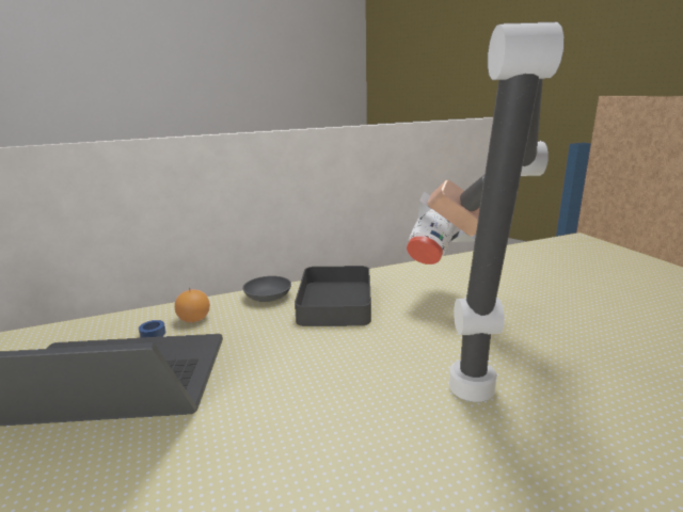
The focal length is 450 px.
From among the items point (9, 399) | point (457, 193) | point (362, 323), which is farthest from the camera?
point (362, 323)

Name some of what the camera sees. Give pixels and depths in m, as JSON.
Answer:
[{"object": "bowl", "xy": [267, 288], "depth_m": 1.041}, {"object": "jar", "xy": [430, 238], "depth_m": 0.862}, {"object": "laptop", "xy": [106, 379], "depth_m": 0.547}]

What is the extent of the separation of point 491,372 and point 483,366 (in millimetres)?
25

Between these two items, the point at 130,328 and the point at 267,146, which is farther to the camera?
the point at 267,146

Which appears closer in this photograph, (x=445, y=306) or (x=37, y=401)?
(x=37, y=401)

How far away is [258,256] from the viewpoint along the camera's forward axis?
1390mm

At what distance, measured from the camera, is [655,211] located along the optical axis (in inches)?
45.11

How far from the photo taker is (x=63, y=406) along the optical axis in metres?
0.603

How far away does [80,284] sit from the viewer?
123.5cm

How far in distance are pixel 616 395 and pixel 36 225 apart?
51.71 inches

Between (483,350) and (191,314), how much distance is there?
0.550m

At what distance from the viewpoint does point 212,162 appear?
4.115ft

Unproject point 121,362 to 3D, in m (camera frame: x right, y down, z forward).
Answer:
(-0.252, 0.122, 0.515)

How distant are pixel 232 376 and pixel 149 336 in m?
0.216

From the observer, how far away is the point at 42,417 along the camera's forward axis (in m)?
0.627

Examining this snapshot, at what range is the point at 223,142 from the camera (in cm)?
124.7

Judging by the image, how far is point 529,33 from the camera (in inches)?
17.10

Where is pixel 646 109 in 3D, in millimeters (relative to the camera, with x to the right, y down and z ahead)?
(765, -368, 1130)
